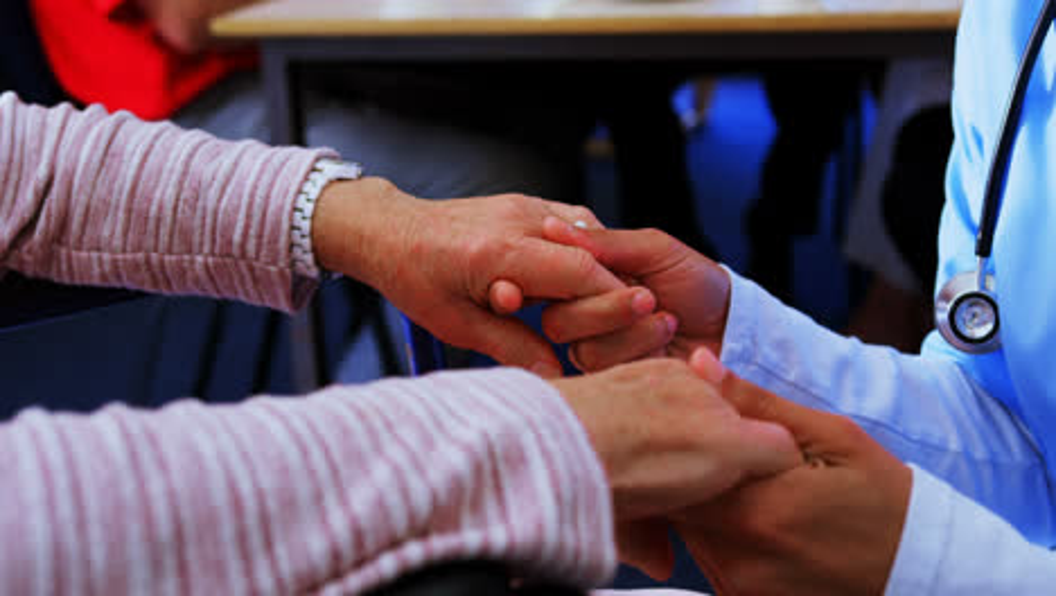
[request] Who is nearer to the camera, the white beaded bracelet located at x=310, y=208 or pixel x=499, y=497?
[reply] Pixel x=499, y=497.
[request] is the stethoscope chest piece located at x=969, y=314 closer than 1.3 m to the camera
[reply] Yes.
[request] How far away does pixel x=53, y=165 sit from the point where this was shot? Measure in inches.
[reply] 32.4 in.
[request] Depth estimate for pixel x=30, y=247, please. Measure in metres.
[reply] 0.811 m.
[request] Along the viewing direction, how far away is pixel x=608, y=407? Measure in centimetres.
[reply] 62.2 cm.
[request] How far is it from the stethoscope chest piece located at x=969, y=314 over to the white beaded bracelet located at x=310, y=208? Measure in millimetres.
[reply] 363 mm.
